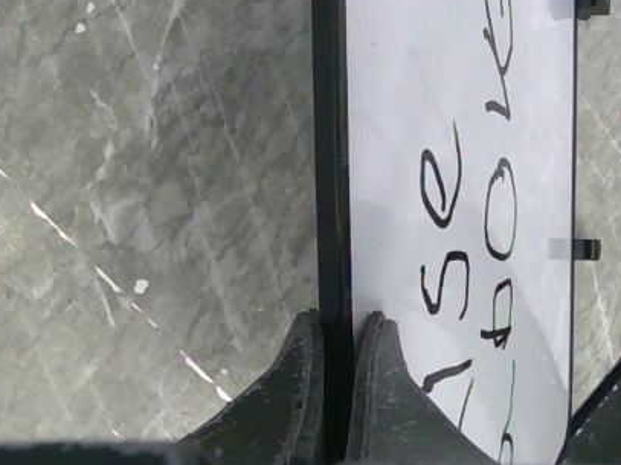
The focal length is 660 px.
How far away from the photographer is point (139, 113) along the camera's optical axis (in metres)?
0.323

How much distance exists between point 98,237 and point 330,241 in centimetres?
21.0

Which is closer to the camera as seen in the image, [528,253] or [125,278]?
[528,253]

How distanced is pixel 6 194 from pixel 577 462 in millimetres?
378

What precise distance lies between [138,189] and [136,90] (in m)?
0.047

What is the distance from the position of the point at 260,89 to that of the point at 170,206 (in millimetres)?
74

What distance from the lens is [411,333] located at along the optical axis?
16.8 cm

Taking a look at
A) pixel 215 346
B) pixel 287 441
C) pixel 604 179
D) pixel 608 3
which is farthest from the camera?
pixel 604 179

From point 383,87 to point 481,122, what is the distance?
0.073 m

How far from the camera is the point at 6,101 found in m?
0.305

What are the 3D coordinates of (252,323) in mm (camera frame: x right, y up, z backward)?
(-29, -48, -348)

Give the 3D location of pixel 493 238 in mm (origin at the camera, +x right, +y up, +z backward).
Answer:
(65, -2, -228)

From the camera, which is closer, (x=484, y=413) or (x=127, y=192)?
(x=484, y=413)

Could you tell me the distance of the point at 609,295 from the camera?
0.426 metres

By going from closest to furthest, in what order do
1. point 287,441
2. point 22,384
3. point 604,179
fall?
point 287,441 < point 22,384 < point 604,179

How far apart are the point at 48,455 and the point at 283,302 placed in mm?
316

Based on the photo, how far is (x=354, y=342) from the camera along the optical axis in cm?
12.0

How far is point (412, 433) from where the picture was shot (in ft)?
0.264

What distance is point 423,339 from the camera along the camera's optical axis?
0.177 m

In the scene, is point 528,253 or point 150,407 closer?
point 528,253

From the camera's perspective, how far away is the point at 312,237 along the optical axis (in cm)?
35.5

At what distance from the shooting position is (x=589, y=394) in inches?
16.80

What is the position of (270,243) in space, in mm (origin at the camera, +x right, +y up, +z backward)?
(-20, -6, -348)
